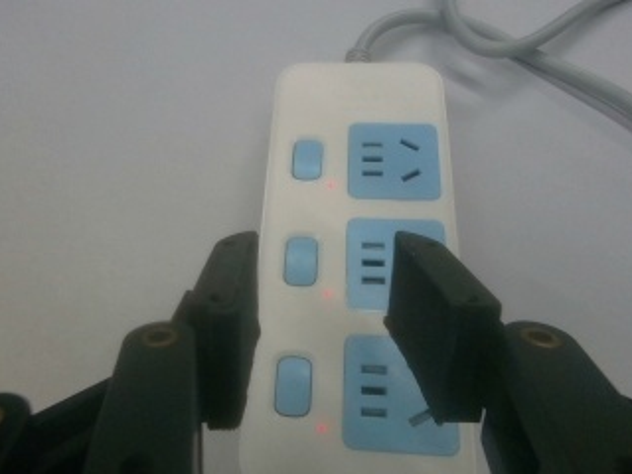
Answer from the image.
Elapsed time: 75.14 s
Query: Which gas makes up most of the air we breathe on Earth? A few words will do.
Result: Nitrogen gas
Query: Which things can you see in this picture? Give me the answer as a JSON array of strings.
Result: ["power strip", "power cord", "gripper fingers", "table surface"]
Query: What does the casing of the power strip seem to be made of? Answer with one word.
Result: Plastic
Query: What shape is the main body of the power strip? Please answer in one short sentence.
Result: It is a long rectangle with rounded corners.
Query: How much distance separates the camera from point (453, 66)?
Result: 0.221 m
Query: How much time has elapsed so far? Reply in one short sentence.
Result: The elapsed time is 75.14 s.
